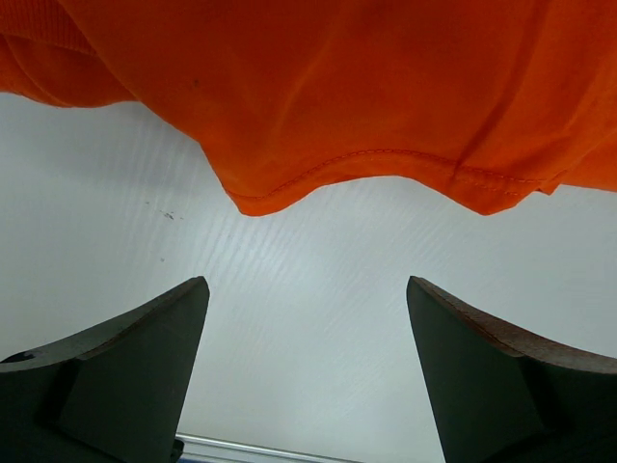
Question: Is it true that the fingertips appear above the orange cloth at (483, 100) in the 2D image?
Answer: no

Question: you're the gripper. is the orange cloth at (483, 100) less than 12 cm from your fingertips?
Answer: yes

